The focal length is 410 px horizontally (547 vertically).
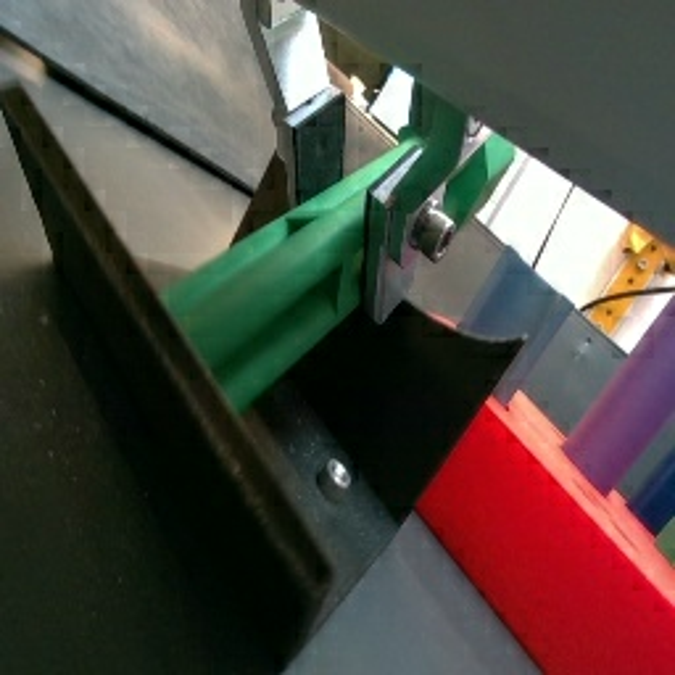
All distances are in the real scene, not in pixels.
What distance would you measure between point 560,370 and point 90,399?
1.770 ft

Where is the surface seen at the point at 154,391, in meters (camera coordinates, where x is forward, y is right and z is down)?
(0.083, -0.036, 0.008)

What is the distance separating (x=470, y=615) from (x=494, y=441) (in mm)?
53

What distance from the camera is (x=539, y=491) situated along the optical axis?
169 mm

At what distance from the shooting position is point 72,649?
2.66 inches

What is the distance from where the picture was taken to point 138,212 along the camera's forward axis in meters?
0.209

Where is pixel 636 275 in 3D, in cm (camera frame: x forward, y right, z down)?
(53.8, 40.6, -6.2)

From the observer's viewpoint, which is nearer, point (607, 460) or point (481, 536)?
point (481, 536)

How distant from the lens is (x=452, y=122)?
0.103m

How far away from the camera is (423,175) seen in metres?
0.109

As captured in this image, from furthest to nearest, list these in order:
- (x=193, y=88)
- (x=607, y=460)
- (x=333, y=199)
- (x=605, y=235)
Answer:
(x=605, y=235), (x=193, y=88), (x=607, y=460), (x=333, y=199)

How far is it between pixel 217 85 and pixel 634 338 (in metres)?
0.566

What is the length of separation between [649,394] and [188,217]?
28.2 cm

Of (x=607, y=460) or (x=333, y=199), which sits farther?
(x=607, y=460)

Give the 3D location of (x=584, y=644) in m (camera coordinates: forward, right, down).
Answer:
(0.161, 0.101, 0.091)

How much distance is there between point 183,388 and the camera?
0.228ft

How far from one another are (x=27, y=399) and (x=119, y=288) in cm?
3.8

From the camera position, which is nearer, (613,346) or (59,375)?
(59,375)

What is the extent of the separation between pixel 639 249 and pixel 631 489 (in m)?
0.235

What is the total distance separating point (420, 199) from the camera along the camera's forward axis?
0.359 feet

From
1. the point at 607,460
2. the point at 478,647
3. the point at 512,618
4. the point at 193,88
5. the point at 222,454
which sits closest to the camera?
the point at 222,454

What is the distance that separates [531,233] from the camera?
63.9cm

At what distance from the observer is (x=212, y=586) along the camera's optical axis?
0.093 m
